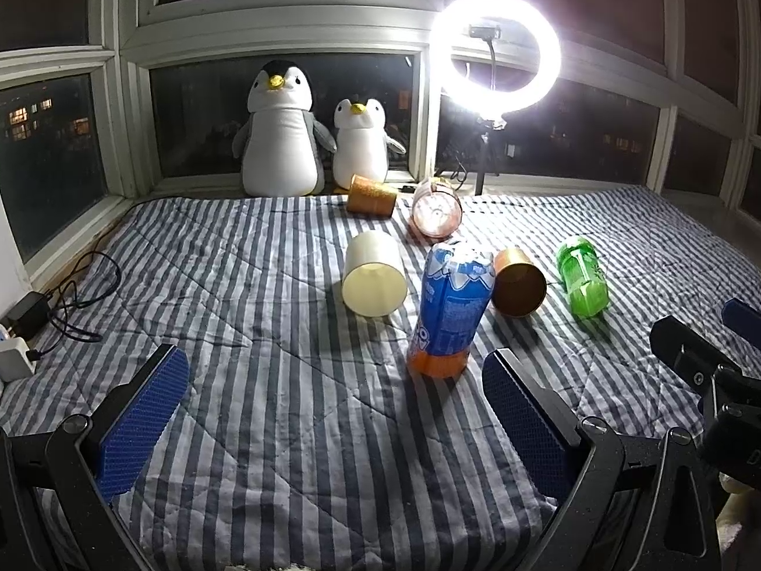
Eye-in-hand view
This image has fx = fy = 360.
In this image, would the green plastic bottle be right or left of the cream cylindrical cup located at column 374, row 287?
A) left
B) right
B)
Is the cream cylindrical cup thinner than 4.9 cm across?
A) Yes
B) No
B)
